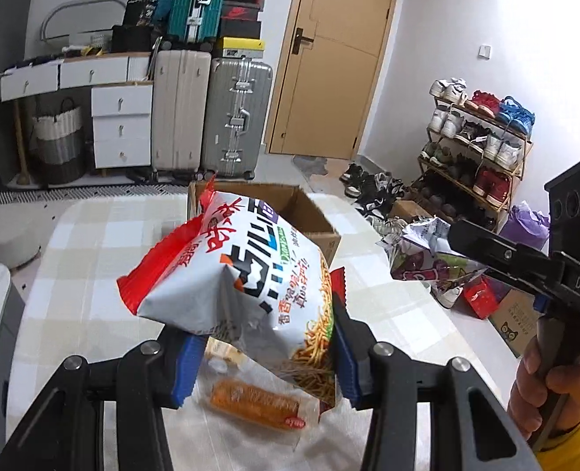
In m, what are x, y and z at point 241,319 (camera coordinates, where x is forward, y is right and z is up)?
(0.091, -0.017, -0.029)

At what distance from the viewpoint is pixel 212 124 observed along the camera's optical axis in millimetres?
1637

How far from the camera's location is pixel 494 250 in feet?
0.397

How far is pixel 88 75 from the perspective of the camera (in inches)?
44.31

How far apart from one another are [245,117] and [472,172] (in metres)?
1.715

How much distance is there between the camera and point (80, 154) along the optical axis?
1485mm

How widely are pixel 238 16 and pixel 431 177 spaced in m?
1.976

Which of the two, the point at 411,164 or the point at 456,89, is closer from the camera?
the point at 456,89

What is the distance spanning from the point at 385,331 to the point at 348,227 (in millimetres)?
321

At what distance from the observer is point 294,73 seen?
7.498 feet

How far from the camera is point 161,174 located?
5.771 ft

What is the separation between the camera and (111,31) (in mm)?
1205

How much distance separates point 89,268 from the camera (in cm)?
39.2

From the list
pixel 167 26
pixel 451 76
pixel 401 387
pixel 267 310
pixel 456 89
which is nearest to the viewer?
pixel 401 387

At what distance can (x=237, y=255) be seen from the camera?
0.286 ft

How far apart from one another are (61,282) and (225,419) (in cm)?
35.8

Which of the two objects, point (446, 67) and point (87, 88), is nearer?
point (87, 88)

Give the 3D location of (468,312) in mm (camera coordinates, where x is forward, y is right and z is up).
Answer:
(1446, 1181, -508)

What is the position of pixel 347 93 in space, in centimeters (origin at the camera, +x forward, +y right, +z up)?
(264.4, 66.0, 155.4)

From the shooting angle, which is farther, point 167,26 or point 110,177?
point 110,177

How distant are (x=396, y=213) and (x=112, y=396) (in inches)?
78.92

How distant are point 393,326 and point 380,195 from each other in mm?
1795

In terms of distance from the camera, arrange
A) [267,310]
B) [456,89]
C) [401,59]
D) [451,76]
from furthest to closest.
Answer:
[401,59] → [451,76] → [456,89] → [267,310]
